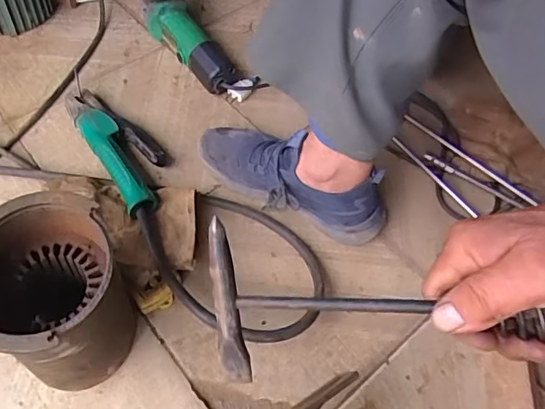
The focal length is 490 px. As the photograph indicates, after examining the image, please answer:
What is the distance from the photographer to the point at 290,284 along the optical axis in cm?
63.0

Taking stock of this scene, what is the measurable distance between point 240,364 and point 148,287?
0.265 m

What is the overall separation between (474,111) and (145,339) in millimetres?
559

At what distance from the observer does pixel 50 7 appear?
867 millimetres

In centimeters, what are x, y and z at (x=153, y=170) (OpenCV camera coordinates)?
(-17.2, -4.9, 69.4)

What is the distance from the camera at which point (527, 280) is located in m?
0.271

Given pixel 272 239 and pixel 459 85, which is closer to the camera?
pixel 272 239

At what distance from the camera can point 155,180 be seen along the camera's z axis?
69.2cm

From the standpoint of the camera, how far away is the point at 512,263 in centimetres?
27.7

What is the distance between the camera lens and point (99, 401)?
540mm

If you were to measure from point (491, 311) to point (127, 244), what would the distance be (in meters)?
0.417

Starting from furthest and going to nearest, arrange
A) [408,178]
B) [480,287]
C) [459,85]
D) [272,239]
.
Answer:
[459,85] > [408,178] > [272,239] > [480,287]

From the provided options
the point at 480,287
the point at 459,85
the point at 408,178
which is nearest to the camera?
the point at 480,287

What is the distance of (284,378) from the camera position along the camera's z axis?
22.70 inches

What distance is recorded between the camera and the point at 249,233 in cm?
66.2

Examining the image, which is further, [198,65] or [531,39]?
[198,65]

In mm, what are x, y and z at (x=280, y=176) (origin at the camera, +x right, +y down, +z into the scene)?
(8, -36, 615)

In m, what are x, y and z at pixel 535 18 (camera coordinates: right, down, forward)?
(0.179, -0.129, 0.353)

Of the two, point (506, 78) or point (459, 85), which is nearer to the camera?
point (506, 78)

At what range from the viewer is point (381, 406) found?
1.892 feet

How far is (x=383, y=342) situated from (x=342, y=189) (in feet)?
0.602

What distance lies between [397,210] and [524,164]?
20.0cm

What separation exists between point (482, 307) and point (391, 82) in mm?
240
